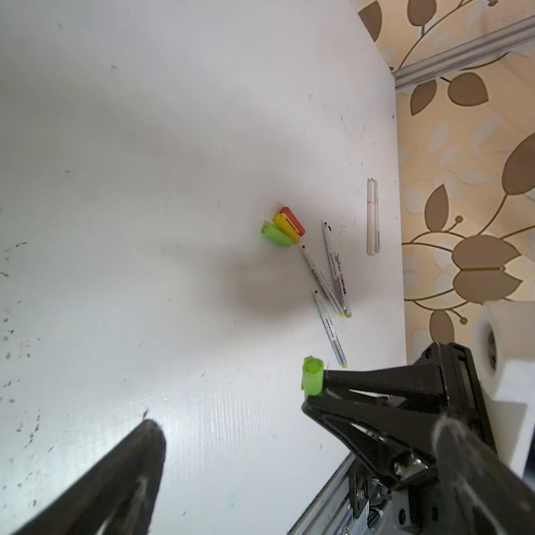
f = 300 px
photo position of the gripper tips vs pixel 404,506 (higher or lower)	Higher.
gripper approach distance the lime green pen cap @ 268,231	225 millimeters.
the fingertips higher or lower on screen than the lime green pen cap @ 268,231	Lower.
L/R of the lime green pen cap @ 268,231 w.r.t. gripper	Left.
